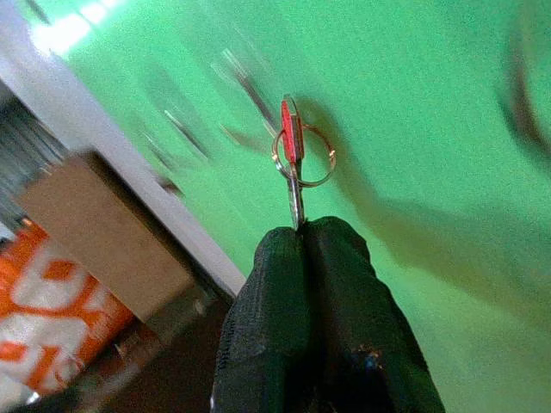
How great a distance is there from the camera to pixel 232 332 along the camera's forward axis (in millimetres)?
64

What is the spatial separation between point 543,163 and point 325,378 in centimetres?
5.4

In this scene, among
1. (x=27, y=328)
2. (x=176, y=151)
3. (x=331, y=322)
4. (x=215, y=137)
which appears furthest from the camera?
(x=27, y=328)

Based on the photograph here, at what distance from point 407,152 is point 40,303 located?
3.029 feet

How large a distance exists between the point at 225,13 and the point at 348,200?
68 mm

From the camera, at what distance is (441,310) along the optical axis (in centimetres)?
11.9

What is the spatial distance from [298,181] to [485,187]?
0.049 meters

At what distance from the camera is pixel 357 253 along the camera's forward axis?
8.3 centimetres

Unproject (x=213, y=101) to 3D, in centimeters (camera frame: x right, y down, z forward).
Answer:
(-2.5, -4.1, 14.0)

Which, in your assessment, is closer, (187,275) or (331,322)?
(331,322)

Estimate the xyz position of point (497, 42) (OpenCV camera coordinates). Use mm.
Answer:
(35, -25, 54)

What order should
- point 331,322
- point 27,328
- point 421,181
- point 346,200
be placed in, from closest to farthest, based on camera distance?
point 331,322 < point 421,181 < point 346,200 < point 27,328

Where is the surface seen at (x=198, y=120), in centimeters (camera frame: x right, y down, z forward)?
(-3.7, -4.0, 16.9)

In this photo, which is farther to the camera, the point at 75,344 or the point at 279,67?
the point at 75,344

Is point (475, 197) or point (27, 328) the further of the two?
point (27, 328)

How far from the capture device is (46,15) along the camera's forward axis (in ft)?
0.825

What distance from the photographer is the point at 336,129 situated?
9.7 cm

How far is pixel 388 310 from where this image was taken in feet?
0.213

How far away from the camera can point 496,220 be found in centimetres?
7.6

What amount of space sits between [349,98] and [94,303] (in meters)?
0.898

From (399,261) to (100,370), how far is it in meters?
0.897

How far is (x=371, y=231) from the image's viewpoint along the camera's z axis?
0.384ft

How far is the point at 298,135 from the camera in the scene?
0.323 ft
